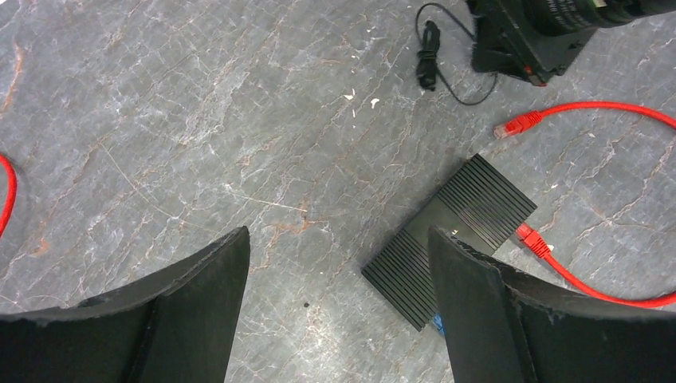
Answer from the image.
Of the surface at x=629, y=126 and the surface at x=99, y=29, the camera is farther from the surface at x=99, y=29.
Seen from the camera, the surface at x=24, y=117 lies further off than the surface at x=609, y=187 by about 5.4 cm.
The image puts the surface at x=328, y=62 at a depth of 34.0 cm.
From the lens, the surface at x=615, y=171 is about 30.3 cm away.
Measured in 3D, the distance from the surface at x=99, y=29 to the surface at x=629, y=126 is 53.5 cm.
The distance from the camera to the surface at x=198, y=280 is 9.6 cm.
